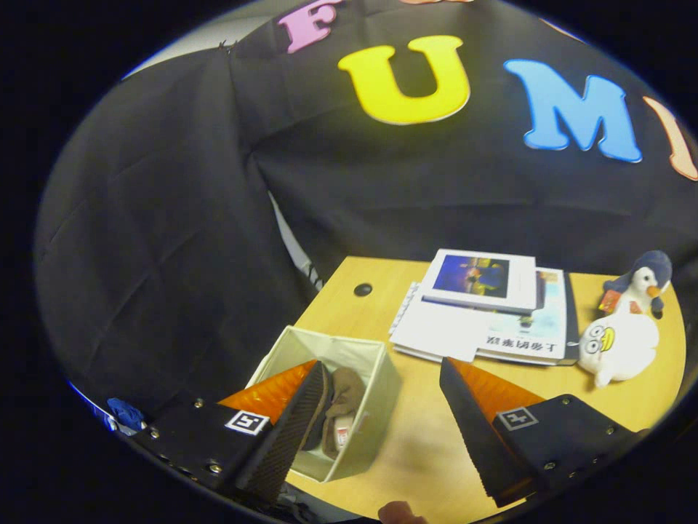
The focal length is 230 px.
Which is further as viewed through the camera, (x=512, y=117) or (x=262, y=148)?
(x=262, y=148)

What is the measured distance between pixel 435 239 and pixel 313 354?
0.478 meters

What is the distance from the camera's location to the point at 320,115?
52.4 centimetres

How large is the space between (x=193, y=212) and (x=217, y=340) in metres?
0.526

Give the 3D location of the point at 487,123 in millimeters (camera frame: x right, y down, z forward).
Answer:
(286, -355, 355)

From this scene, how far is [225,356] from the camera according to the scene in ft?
2.521

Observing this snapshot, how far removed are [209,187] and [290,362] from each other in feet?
2.050

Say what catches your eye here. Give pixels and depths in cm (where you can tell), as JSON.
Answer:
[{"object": "storage box", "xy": [375, 394], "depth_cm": 26.2}, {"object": "wooden bench", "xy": [418, 444]}]

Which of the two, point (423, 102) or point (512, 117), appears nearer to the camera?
point (512, 117)

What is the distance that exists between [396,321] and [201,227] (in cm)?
65.4

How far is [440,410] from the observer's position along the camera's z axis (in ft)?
1.011

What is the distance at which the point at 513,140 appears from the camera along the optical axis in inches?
13.68

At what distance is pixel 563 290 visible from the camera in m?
0.323

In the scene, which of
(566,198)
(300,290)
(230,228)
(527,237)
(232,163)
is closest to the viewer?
(566,198)

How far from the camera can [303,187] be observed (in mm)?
730

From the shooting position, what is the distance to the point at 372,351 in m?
0.320

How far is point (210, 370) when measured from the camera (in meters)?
0.706

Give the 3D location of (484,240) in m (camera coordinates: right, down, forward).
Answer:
(0.365, -0.069, 0.558)
